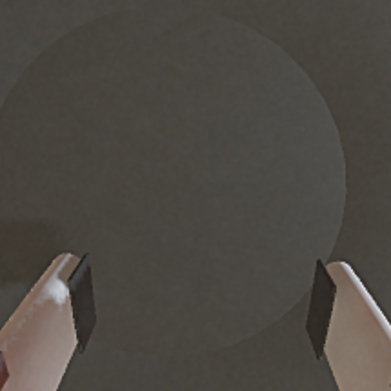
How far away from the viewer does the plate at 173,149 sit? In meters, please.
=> around 0.140 m
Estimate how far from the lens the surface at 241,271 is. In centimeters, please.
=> around 15.4 cm
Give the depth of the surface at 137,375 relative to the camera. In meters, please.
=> around 0.165 m
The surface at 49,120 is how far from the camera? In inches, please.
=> around 5.4 in
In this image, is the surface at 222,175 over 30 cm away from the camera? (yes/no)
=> no
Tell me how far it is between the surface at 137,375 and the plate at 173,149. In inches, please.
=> around 4.0 in
